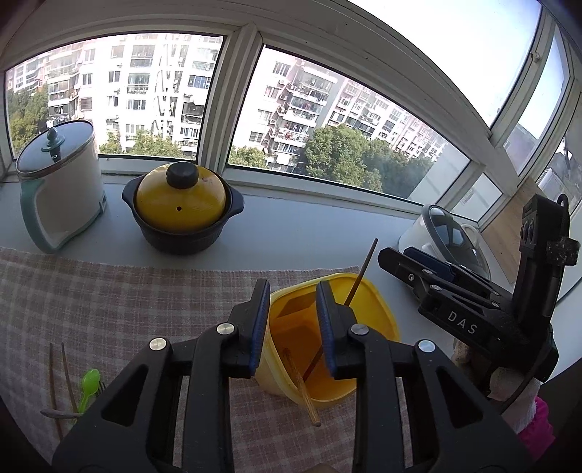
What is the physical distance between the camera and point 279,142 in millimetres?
483

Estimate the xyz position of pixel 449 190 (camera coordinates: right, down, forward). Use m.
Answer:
(0.658, -0.166, 0.762)

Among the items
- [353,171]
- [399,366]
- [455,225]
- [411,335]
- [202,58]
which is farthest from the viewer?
[353,171]

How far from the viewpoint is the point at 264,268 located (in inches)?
15.01

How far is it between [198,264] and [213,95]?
0.296m

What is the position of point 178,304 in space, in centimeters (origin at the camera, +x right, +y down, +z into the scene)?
(-16.2, 10.6, 27.8)

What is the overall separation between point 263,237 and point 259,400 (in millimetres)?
289

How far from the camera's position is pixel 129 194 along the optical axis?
0.896ft

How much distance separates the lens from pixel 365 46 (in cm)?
27.8

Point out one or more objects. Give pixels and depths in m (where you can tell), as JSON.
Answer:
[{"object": "yellow lid", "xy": [182, 207], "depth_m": 0.280}, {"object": "green spoon", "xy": [89, 382]}, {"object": "white lidded kettle", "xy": [62, 197]}, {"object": "yellow container", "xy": [367, 317], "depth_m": 0.244}, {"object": "checked cloth", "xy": [127, 298], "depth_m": 0.246}]

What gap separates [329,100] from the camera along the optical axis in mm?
423

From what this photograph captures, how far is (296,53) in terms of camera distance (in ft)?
1.024

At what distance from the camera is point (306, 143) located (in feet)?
1.644

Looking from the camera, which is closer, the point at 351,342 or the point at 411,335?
the point at 351,342

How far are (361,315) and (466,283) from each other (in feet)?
0.438

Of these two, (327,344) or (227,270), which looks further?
(227,270)

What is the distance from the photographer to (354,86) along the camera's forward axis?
40.1cm

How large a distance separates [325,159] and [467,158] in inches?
24.01
